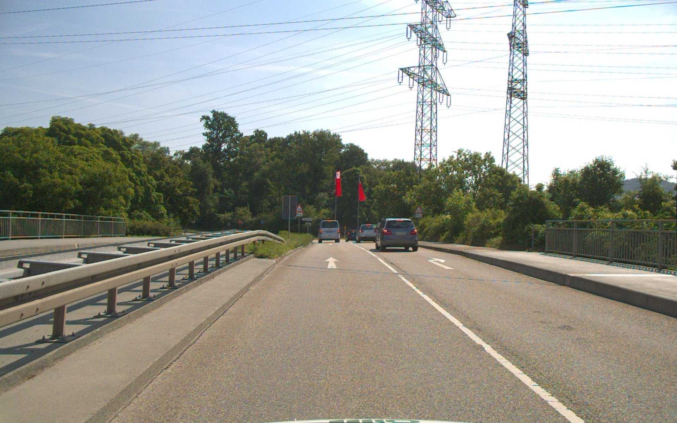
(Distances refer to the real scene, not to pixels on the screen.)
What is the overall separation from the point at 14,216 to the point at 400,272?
21760 mm

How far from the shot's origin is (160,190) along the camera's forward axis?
226 feet

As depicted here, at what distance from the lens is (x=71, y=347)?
5363 millimetres

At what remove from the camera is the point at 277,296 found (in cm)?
1081

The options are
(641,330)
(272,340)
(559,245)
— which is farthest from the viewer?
(559,245)

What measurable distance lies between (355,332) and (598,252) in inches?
512

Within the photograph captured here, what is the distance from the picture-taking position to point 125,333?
253 inches

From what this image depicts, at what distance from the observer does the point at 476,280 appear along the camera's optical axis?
13928 mm

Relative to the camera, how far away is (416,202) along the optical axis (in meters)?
60.2

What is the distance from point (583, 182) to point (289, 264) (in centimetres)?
1395

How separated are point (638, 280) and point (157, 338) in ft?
32.2

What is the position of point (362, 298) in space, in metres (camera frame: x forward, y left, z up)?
(10.74, -0.35, -1.63)

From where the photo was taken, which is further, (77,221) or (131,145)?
(131,145)

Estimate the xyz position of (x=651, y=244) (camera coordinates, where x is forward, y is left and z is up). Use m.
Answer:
(15.05, -8.13, -0.91)

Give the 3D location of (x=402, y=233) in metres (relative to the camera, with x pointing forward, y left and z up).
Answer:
(26.07, -2.68, -1.13)

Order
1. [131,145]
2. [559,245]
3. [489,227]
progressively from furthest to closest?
[131,145]
[489,227]
[559,245]

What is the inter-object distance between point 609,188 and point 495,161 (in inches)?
1341

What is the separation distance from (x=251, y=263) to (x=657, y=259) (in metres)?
11.1

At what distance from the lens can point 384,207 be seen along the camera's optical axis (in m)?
70.5

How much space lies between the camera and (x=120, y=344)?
594 centimetres

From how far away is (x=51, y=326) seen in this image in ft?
20.2

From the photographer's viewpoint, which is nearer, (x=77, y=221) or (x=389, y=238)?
(x=389, y=238)

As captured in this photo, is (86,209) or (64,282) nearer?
(64,282)
